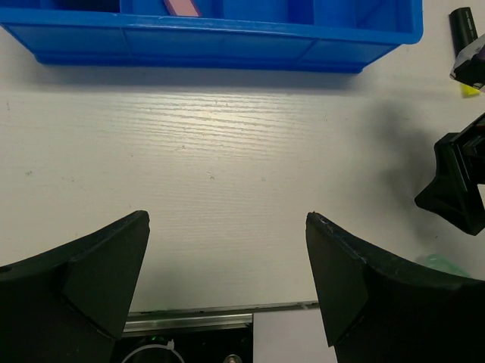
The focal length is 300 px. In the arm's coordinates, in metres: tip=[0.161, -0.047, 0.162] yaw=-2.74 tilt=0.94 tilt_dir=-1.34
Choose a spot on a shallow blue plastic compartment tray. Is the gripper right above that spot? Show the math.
Shallow blue plastic compartment tray: at (320, 35)
Spot straight below the gripper: (197, 205)
Offset right in the image ≈ 0.091 m
Offset up in the image ≈ 0.143 m
Image right, in the arm's axes = (cos(yaw), sin(yaw)) = (cos(-2.74), sin(-2.74)) = (-0.920, -0.391)
Image up, in the arm's axes = (-sin(yaw), cos(yaw)) = (0.391, -0.920)
Move = offset right * image right + offset up * image up = 0.091 * (-0.920, -0.391) + 0.143 * (0.391, -0.920) = (-0.028, -0.167) m
Goal = tip + move = (0.161, -0.047) + (-0.028, -0.167) = (0.133, -0.214) m
Length of the move = sqrt((-0.028)^2 + (-0.167)^2) = 0.169 m
Lined up (within 0.02 m)? 0.169 >= 0.02, so no
